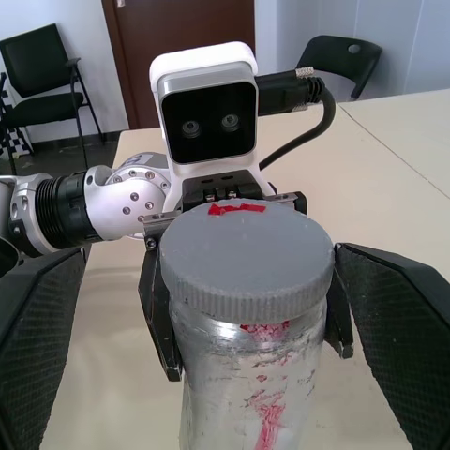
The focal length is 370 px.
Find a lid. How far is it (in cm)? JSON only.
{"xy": [247, 262], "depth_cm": 8.9}
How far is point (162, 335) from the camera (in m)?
0.11
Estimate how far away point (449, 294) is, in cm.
6.7
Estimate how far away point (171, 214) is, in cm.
17.5
